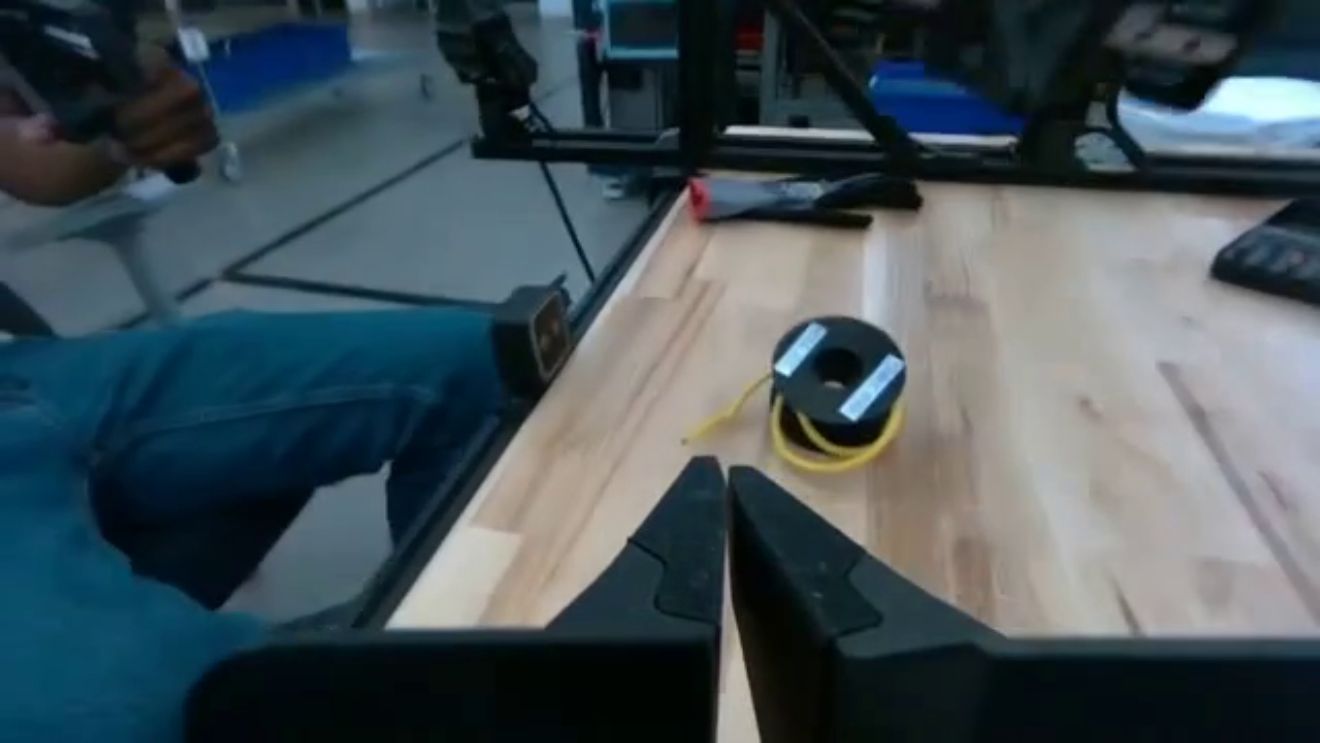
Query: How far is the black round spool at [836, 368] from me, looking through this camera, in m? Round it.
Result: Approximately 0.35 m.
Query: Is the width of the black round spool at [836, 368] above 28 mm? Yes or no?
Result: yes
